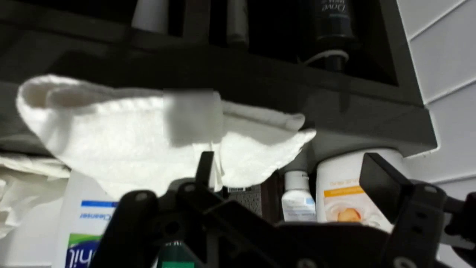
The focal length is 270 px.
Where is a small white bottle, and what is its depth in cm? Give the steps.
Pixel: (298, 201)
Opposite edges: (281, 198), (310, 195)
Size in pixels = √((310 - 281)² + (198 - 195)²) = 29 px
Actual size ≈ 3.4 cm
Depth = focal length · actual size / size in pixels = 270 · 3.4 / 29 = 31.7 cm
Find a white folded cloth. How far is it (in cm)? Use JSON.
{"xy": [126, 138], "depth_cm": 16.4}
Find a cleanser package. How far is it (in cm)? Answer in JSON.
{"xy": [87, 223], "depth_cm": 26.8}
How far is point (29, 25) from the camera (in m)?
0.162
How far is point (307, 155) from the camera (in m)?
0.276
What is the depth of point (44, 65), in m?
0.158
